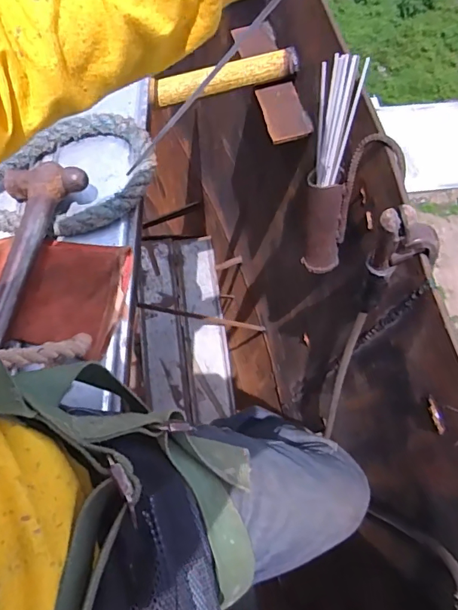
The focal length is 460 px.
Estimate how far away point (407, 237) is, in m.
0.51
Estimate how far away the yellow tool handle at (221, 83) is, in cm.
83.0
